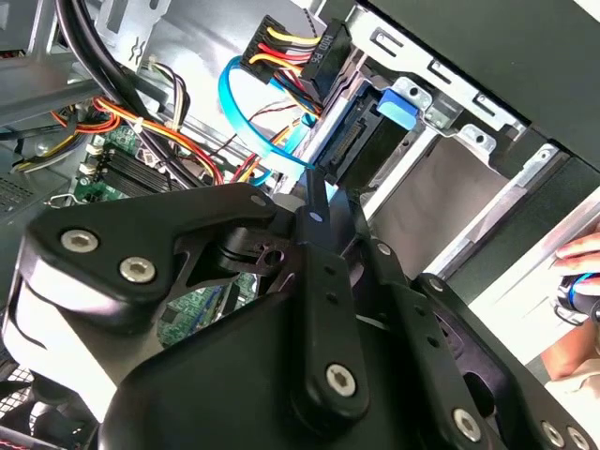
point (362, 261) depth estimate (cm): 11.8
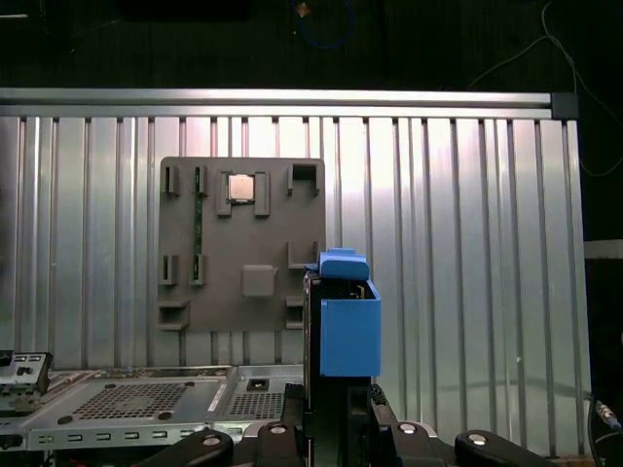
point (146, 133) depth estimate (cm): 48.8
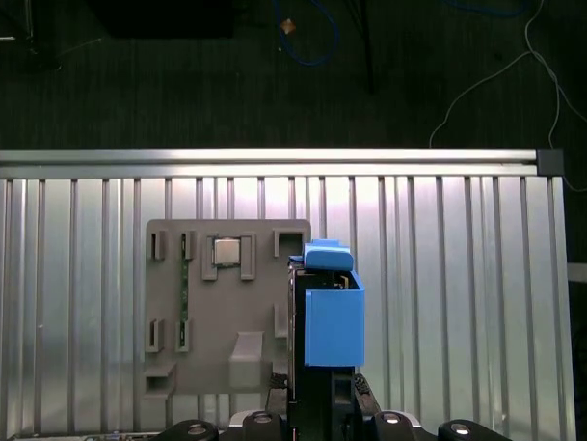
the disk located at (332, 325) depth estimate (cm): 12.0
